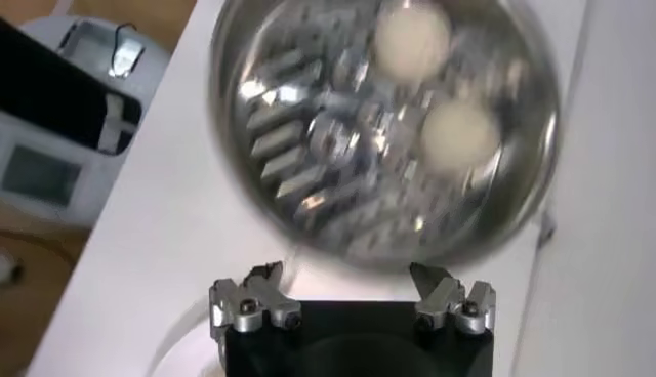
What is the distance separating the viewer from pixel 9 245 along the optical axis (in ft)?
3.266

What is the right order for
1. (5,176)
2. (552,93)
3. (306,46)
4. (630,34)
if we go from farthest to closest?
(5,176) > (630,34) > (306,46) > (552,93)

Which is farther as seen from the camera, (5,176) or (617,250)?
(5,176)

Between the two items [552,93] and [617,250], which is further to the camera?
[617,250]

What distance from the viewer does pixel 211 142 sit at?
450 millimetres

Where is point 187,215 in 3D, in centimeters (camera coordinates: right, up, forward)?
(-18.7, -3.3, 43.1)

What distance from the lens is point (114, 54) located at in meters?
0.949

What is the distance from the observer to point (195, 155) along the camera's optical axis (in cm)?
44.4

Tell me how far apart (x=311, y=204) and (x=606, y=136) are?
53.0 centimetres

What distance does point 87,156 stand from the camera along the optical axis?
86.5cm

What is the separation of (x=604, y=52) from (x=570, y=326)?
451 mm

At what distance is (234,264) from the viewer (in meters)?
0.432

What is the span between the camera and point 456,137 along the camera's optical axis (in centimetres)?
32.2

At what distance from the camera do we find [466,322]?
14.4 centimetres

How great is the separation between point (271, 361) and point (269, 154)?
0.699 ft

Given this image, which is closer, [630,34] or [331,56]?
[331,56]

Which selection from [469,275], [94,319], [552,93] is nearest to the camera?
[552,93]

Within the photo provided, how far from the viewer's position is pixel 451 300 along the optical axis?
6.32 inches

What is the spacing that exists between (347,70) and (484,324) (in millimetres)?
264

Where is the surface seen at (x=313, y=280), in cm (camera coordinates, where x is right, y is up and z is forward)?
(-1.4, -6.9, 25.9)

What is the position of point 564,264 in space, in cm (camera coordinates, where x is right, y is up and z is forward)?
(35.7, -11.5, 51.0)

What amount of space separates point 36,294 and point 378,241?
1171mm

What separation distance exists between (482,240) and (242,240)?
0.955ft
